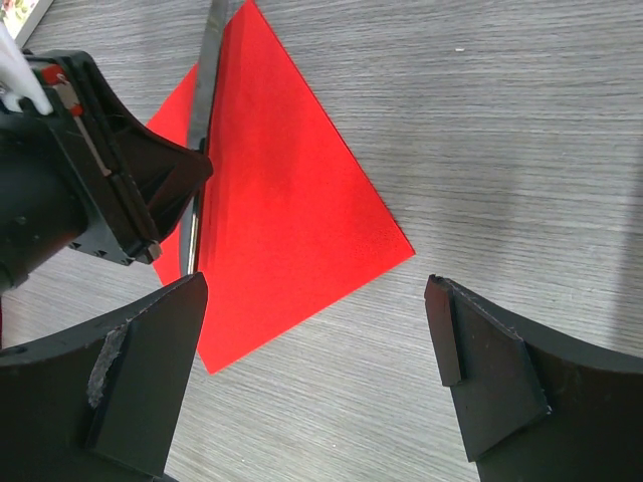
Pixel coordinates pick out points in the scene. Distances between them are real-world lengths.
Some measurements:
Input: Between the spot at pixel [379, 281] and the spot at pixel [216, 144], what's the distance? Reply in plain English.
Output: From the spot at pixel [379, 281] to the spot at pixel [216, 144] it is 15.6 cm.
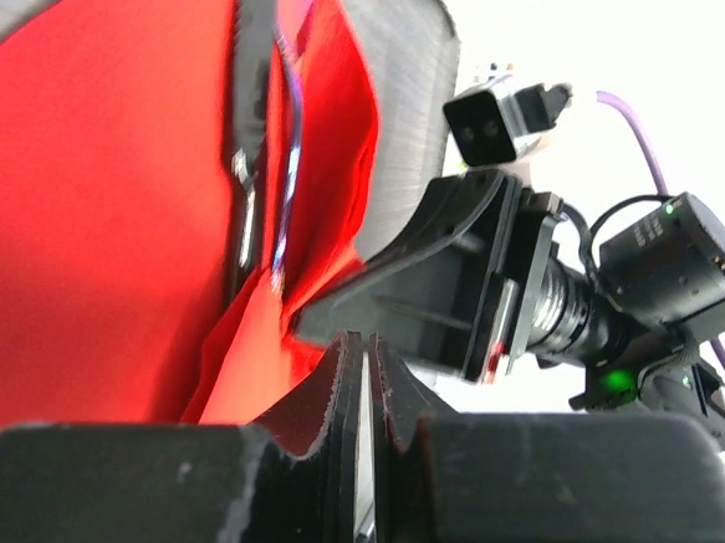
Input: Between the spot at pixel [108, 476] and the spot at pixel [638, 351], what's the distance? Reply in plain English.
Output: From the spot at pixel [108, 476] to the spot at pixel [638, 351] it is 30.6 cm.
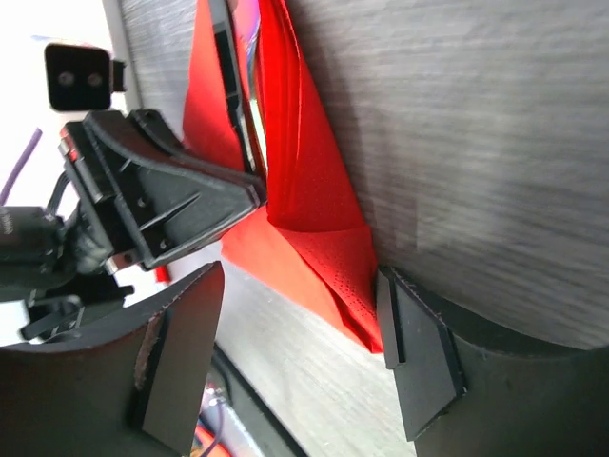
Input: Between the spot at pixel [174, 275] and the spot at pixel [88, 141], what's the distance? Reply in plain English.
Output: From the spot at pixel [174, 275] to the spot at pixel [88, 141] it is 35.8 cm.
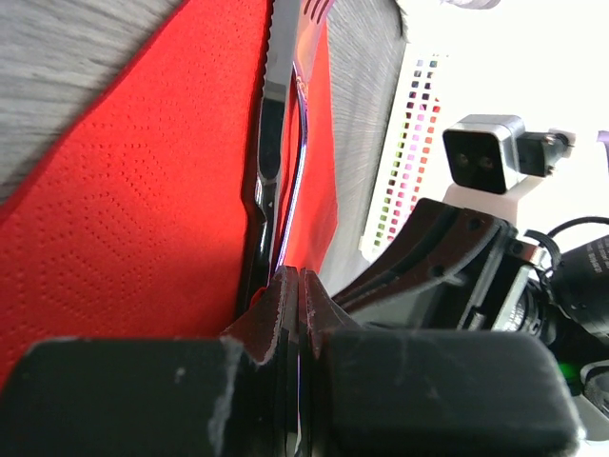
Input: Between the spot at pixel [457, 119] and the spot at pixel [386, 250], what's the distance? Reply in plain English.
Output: From the spot at pixel [457, 119] to the spot at pixel [386, 250] it is 22.1 cm.
